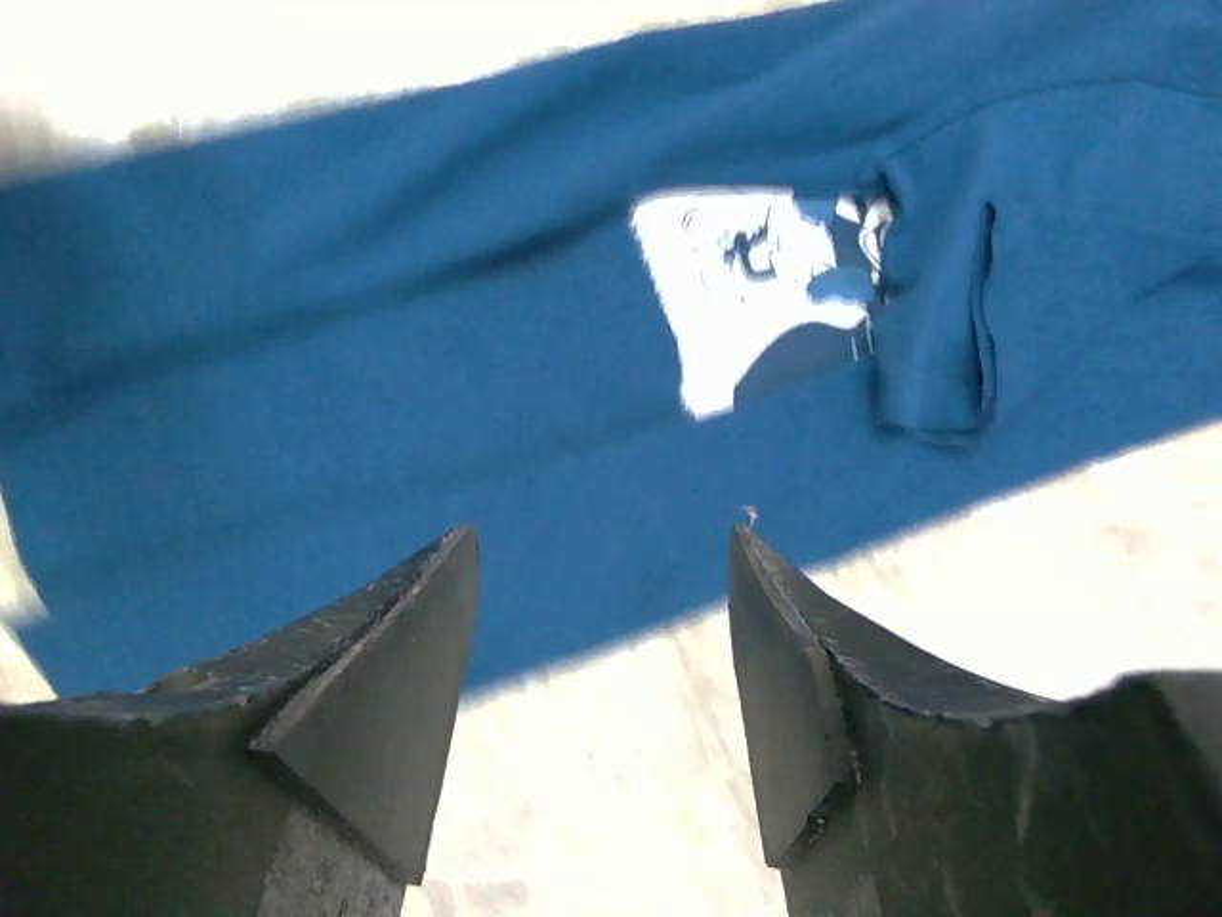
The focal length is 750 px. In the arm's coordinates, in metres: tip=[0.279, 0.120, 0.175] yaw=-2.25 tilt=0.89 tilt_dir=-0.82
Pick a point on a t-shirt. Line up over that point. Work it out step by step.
T-shirt: at (860, 266)
Where the gripper would land: (551, 498)
Offset right in the image ≈ 0.137 m
Offset up in the image ≈ 0.103 m
Image right, in the arm's axes = (cos(yaw), sin(yaw)) = (cos(-2.25), sin(-2.25)) = (-0.628, -0.778)
Image up, in the arm's axes = (-sin(yaw), cos(yaw)) = (0.778, -0.628)
Move = offset right × image right + offset up × image up = 0.137 × (-0.628, -0.778) + 0.103 × (0.778, -0.628) = (-0.006, -0.171) m
Target = tip + move = (0.279, 0.120) + (-0.006, -0.171) = (0.273, -0.051) m
Length of the move = √((-0.006)² + (-0.171)²) = 0.171 m
Lined up to begin with (within 0.02 m)? 0.171 ≥ 0.02, so no
